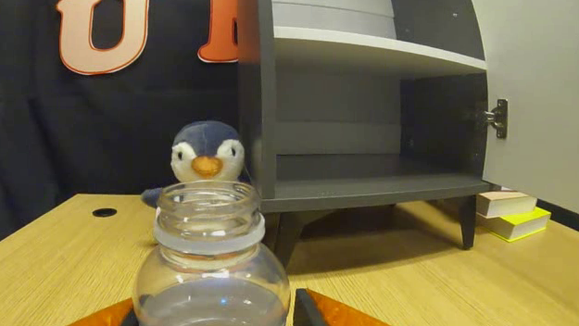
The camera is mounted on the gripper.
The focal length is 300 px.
The camera is separated from the surface at x=263, y=20 by 11.6 inches.
In the real scene, the surface at x=98, y=199 and the surface at x=105, y=272 are separated by 16.3 inches, point to point.
In this image, the depth of the surface at x=105, y=272 is roughly 13.4 inches.
Along the camera's viewing axis, the surface at x=31, y=273 is 11.0 inches out.
